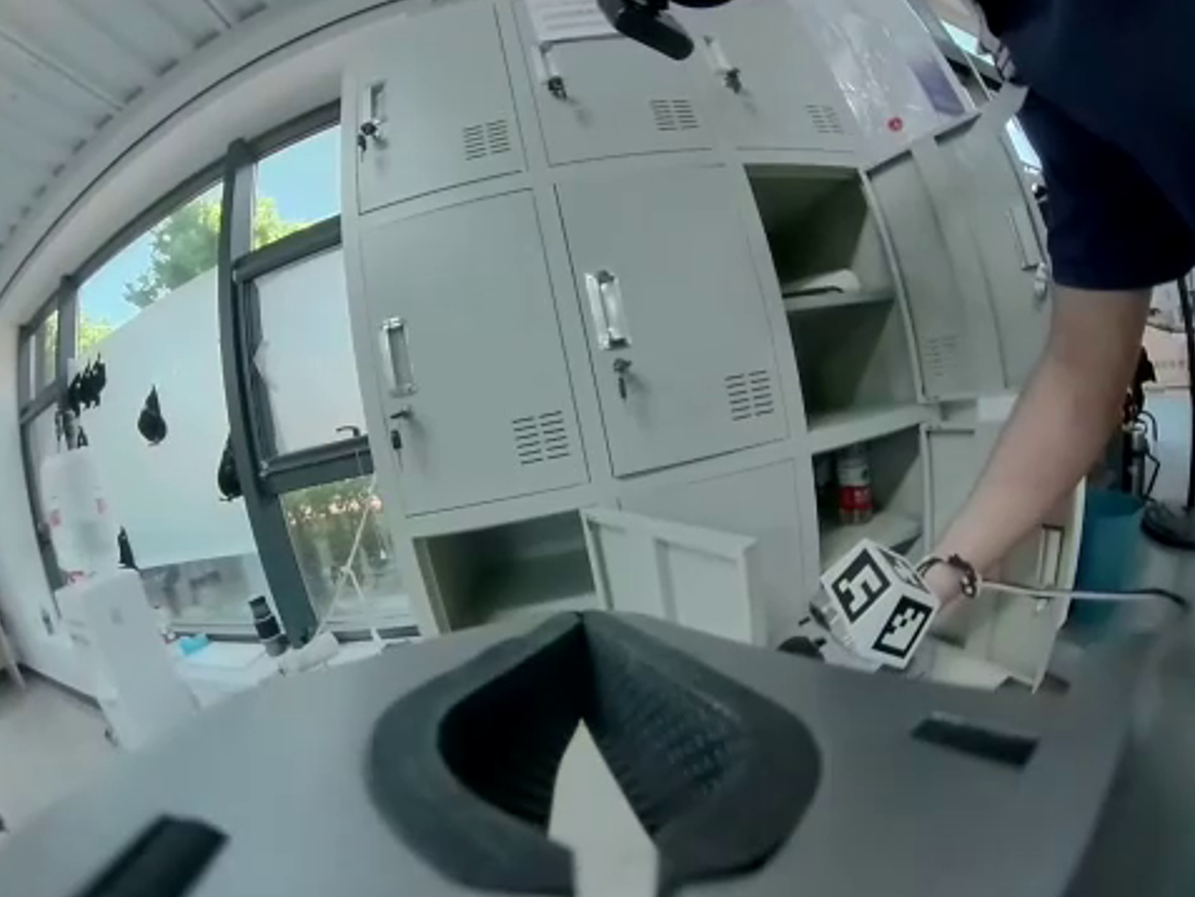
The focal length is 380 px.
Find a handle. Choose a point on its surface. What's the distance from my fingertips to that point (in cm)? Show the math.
Where the fingertips would meet: at (600, 606), depth ≈ 11.0 cm
Handle: at (605, 294), depth ≈ 47.5 cm
Forward = object depth − fingertip depth = 47.5 − 11.0 = 36.5 cm
Right of the fingertips ≈ 3.2 cm
Down from the fingertips ≈ -23.4 cm
Total distance = √(forward² + right² + down²) = √(36.5² + 3.2² + (-23.4)²) = 43.5 cm
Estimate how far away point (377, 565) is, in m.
1.25
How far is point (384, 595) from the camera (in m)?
1.26
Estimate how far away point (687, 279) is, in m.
0.48
